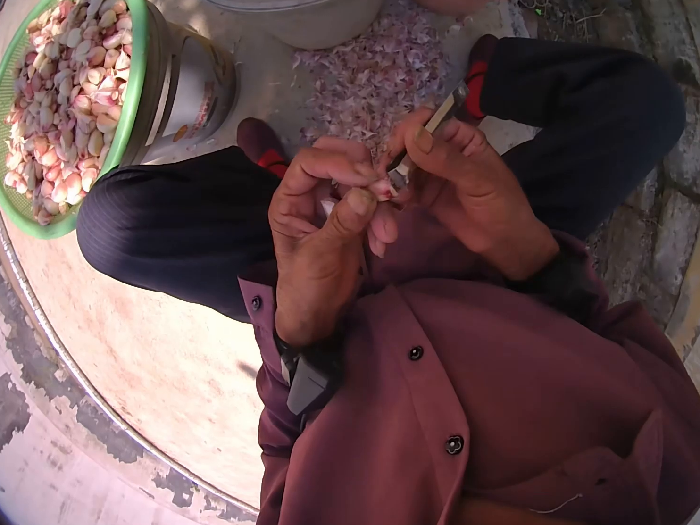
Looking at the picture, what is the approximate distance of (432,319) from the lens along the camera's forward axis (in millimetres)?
216

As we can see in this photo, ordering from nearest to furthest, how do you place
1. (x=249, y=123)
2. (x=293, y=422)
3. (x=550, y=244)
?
(x=550, y=244)
(x=293, y=422)
(x=249, y=123)

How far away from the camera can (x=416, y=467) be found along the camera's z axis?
0.458 feet

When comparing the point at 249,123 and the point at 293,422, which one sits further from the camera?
the point at 249,123

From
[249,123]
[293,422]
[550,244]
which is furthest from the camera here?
[249,123]

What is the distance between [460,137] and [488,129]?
0.553 m

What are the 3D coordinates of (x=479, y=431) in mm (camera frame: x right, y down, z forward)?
(72, 97, 132)

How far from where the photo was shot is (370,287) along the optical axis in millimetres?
292

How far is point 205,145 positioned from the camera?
60.1cm

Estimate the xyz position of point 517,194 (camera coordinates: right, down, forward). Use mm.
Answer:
(113, -45, 169)

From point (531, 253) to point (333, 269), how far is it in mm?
153

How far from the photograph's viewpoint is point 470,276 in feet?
0.869

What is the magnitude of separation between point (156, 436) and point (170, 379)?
963 mm

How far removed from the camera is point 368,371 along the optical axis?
0.223 metres

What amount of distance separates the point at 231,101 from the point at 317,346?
0.563 meters

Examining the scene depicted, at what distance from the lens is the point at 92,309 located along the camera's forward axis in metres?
0.854

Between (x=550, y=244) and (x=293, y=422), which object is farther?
(x=293, y=422)

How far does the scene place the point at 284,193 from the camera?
0.178 meters

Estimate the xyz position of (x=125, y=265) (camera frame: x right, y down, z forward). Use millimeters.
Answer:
(-205, 5, 205)

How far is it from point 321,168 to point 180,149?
0.629 meters

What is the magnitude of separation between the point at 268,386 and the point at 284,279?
0.133 m

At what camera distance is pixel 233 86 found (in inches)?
19.86
